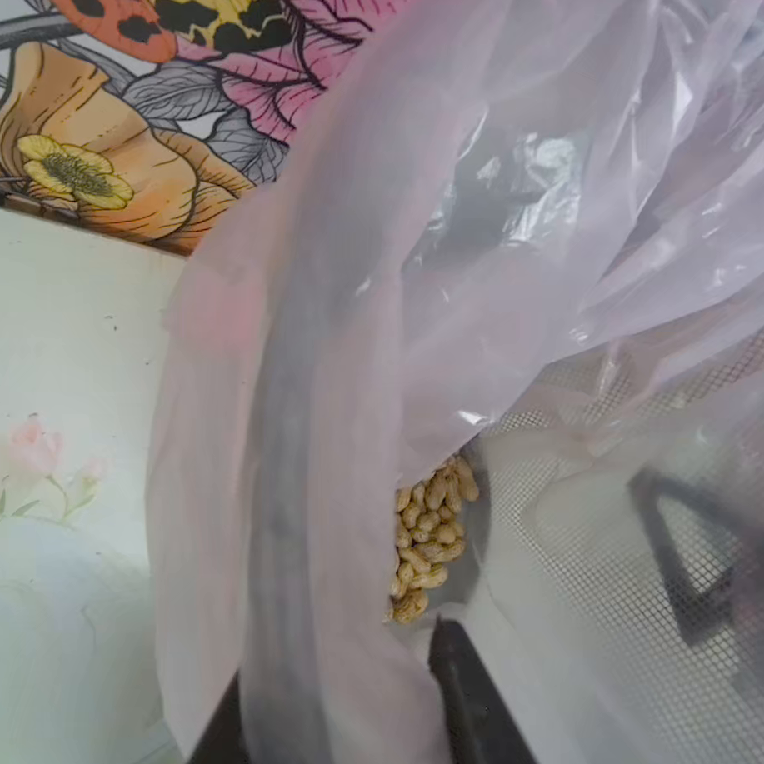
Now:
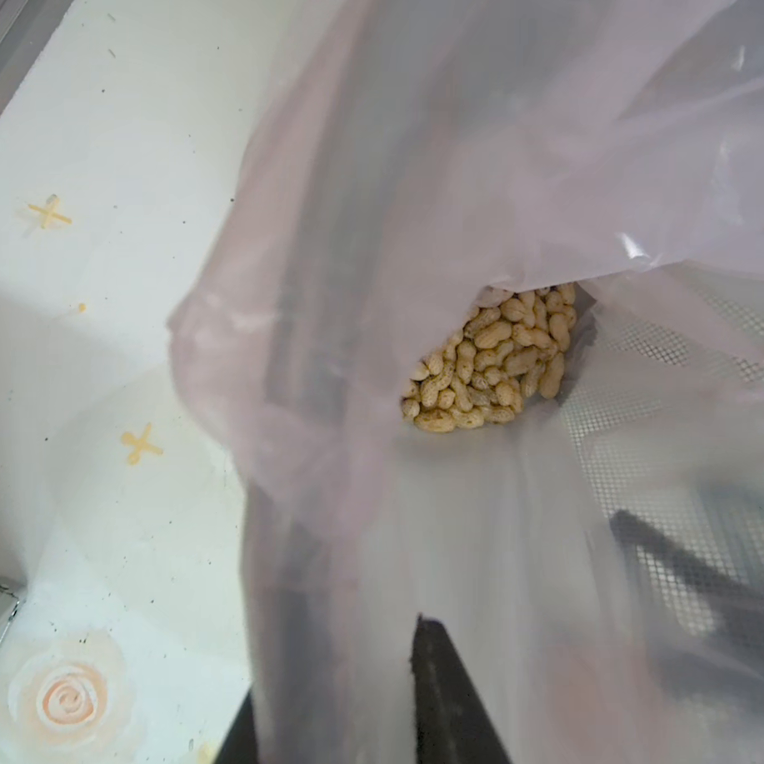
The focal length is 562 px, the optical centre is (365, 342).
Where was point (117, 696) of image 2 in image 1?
out of view
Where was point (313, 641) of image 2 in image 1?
moved
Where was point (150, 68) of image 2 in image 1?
out of view
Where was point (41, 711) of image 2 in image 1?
out of view
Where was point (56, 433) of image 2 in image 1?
out of view
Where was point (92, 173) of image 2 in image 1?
out of view
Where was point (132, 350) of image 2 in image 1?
out of view
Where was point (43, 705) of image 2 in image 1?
out of view
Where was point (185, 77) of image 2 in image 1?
out of view
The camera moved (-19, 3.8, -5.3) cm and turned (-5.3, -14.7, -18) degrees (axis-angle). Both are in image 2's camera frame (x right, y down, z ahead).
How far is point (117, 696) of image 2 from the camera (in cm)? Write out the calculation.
In image 1: out of view, so can't triangulate
Depth ~ 31.3 cm
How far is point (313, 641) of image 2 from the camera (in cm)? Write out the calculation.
In image 1: it moved, so can't triangulate
Depth ~ 7.4 cm
